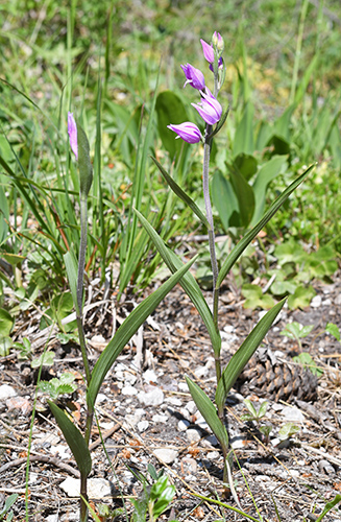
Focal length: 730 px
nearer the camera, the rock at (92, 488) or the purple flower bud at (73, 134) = purple flower bud
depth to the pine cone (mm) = 491
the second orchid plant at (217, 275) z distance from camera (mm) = 391
